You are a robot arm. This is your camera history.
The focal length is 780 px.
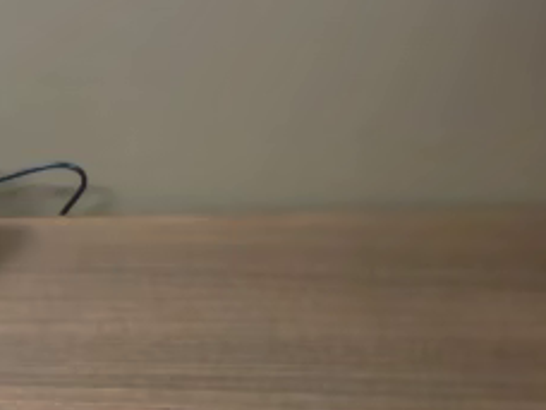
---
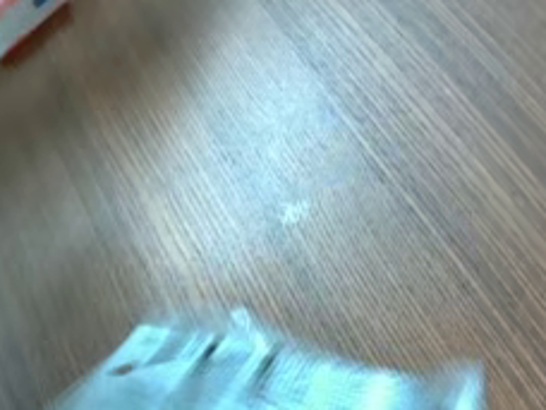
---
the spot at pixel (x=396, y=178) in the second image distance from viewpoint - 32.7 cm
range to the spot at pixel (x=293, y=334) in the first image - 47.4 cm
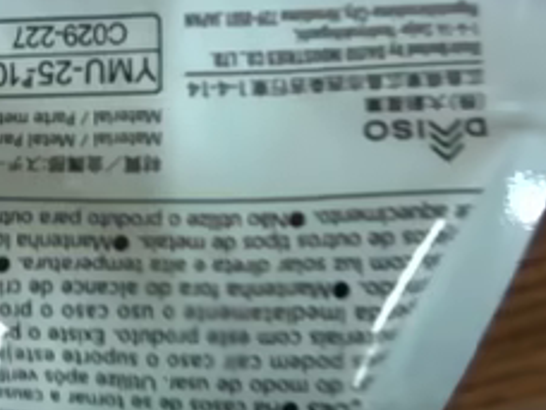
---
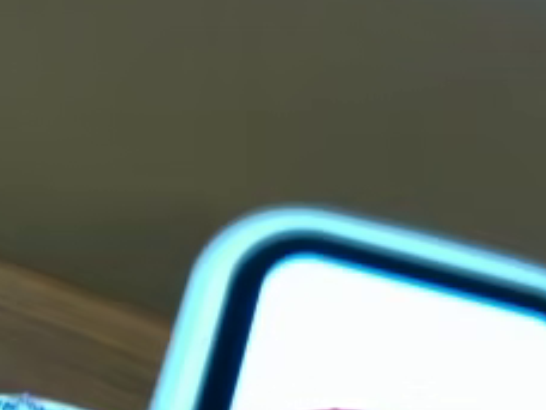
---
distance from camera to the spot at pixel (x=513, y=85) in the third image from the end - 33.6 cm
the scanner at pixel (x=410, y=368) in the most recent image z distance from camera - 15.6 cm
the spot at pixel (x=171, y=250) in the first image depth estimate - 57.4 cm
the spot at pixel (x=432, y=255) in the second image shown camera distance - 31.1 cm
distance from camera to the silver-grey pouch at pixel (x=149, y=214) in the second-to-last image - 6.5 cm
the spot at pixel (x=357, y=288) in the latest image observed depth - 16.5 cm
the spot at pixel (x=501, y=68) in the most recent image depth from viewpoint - 19.9 cm
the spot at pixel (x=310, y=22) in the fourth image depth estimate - 20.3 cm
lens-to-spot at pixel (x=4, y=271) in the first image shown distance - 53.6 cm
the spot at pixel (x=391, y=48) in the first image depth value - 60.6 cm
